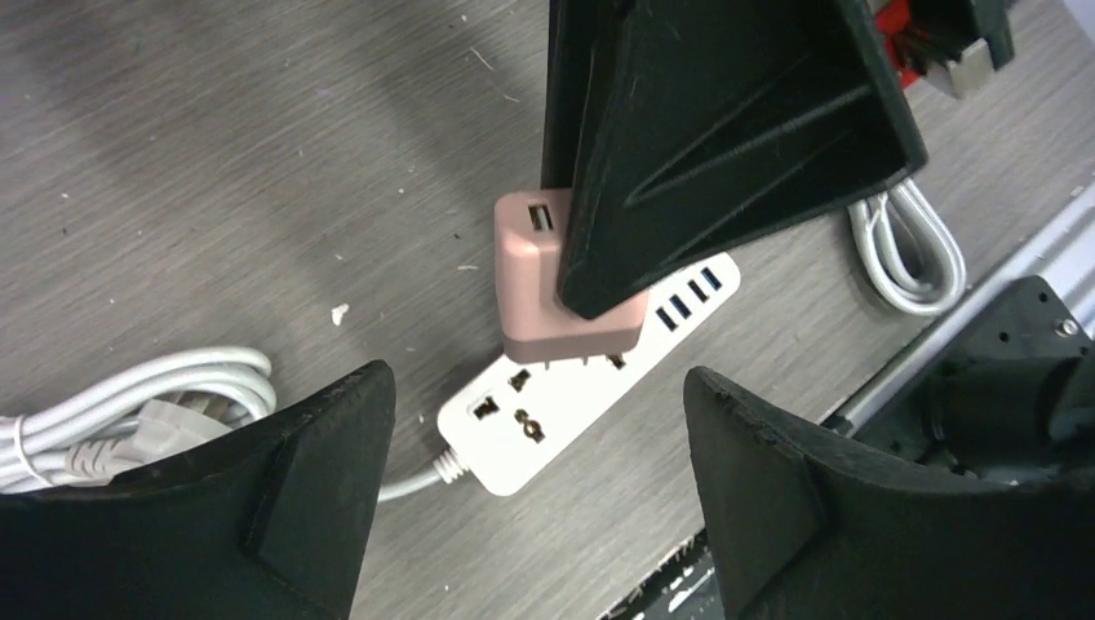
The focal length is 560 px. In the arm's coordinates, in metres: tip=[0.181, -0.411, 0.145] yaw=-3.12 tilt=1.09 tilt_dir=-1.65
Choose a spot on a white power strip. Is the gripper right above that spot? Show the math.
White power strip: at (526, 407)
Where the gripper would land: (497, 400)
Gap right in the image ≈ 0.013 m
Gap up in the image ≈ -0.003 m
Image right, in the arm's axes = (cos(yaw), sin(yaw)) = (cos(-3.12), sin(-3.12)) = (-1.000, -0.022)
Image up, in the arm's axes = (-sin(yaw), cos(yaw)) = (0.022, -1.000)
Move = gap right × image right + gap up × image up = 0.013 × (-1.000, -0.022) + (-0.003) × (0.022, -1.000) = (-0.013, 0.003) m
Goal = tip + move = (0.181, -0.411) + (-0.013, 0.003) = (0.168, -0.408) m
Length of the move = √((-0.013)² + 0.003²) = 0.013 m
Lined up (within 0.02 m)? 0.013 < 0.02, so yes
